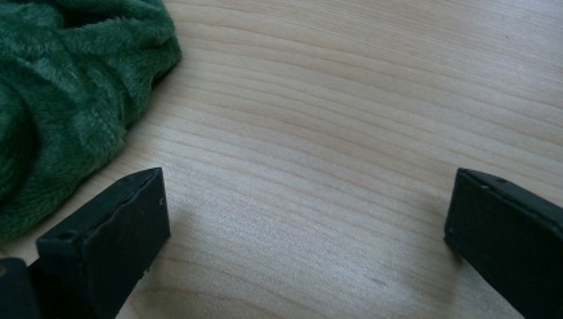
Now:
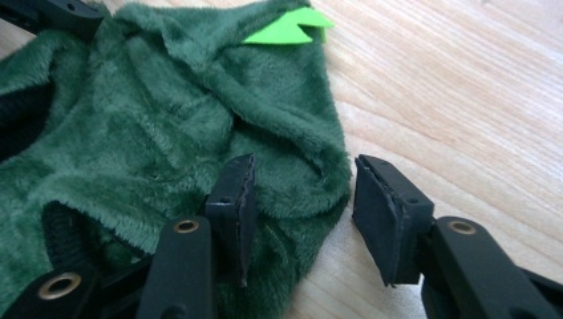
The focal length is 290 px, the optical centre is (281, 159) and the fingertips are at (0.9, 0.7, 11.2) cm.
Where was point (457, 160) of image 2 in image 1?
[268, 20]
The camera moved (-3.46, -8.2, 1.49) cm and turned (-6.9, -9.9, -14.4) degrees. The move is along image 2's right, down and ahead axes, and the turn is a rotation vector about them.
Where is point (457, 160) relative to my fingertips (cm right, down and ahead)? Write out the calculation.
In image 1: (268, 20)
Lens distortion: small
With the camera's turn undone = (268, 20) rotated by (6.9, 9.9, 14.4) degrees = (362, -21)
Shift in y = -21 − 160 = -181 px
Pixels from centre = -21 − 159 = -180 px
Depth = (focal length × move down − pixels from centre × move ahead) ÷ shift = (290 × (-8.2) − (-180) × 1.49) ÷ (-181) = (-2378 − (-268.2)) ÷ (-181) = -2109.8 ÷ (-181) = 11.7 cm
Right of the camera = (x − centre x) × depth ÷ focal length = (457 − 281) × 11.7 ÷ 290 = 7.1 cm
Down from the camera = (y − centre y) × depth ÷ focal length = (160 − 159) × 11.7 ÷ 290 = 0.0 cm
From the fingertips = (right, down, depth) − fingertips = (7.1, 0.0, 11.7) − (0.9, 0.7, 11.2) = (6.2, -0.7, 0.5) cm
Would closing now pinch that exact spot? no
